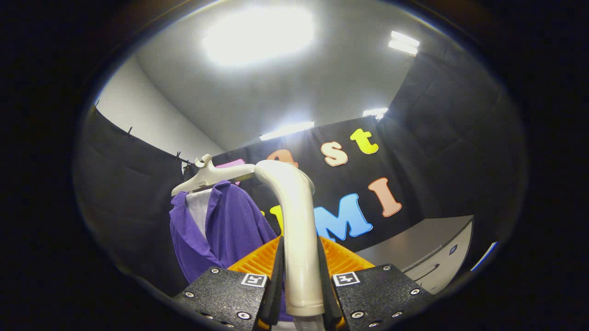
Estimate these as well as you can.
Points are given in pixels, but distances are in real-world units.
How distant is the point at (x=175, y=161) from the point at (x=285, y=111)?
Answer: 2107mm.
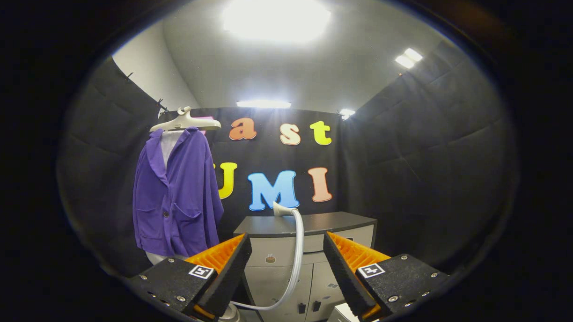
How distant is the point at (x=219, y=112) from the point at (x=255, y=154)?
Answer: 595mm.
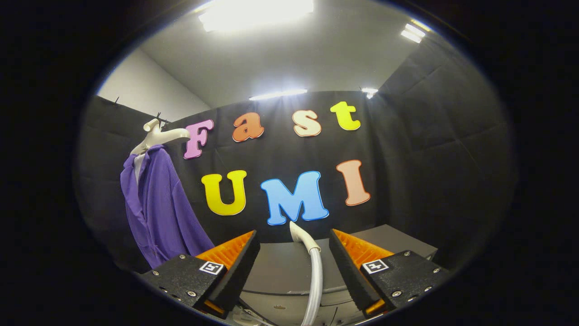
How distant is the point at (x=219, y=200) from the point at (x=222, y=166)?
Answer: 246mm.
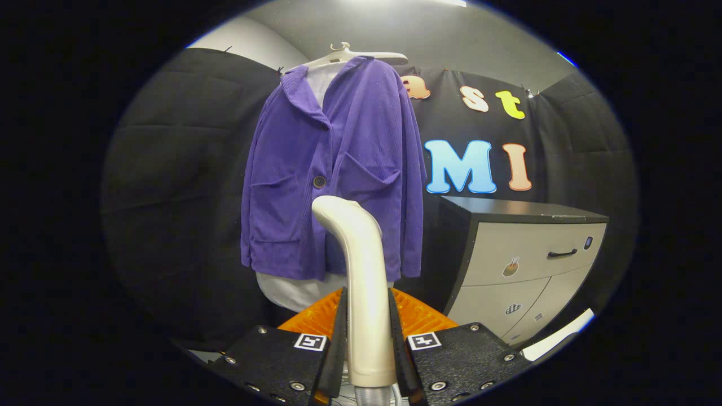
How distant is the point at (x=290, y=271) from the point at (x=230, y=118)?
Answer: 920mm.
